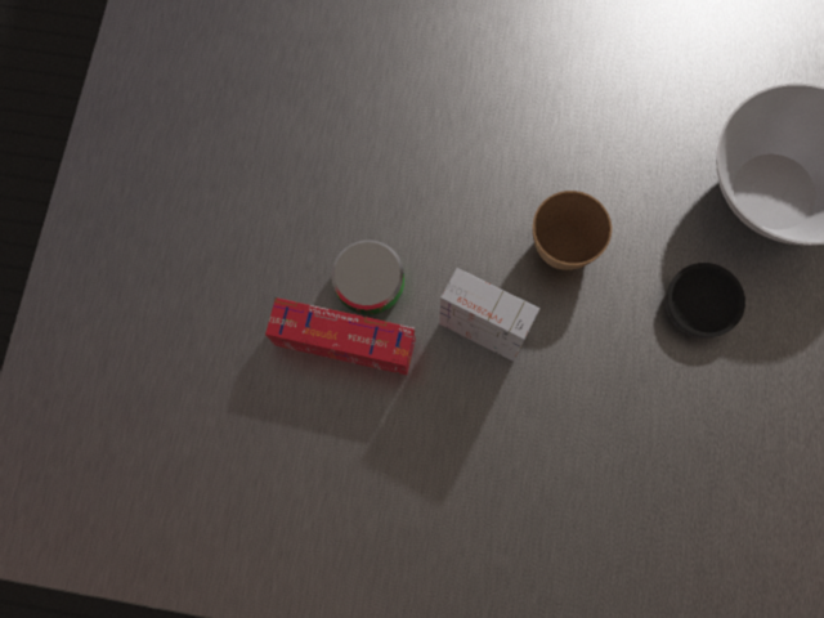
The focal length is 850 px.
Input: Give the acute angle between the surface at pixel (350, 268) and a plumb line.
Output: 90°
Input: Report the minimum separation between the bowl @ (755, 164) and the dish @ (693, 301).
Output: 53 millimeters
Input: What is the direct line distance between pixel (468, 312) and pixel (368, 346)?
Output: 126 millimeters
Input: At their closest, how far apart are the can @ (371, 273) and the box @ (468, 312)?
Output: 57 millimeters
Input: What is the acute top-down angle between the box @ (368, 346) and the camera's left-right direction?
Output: 13°
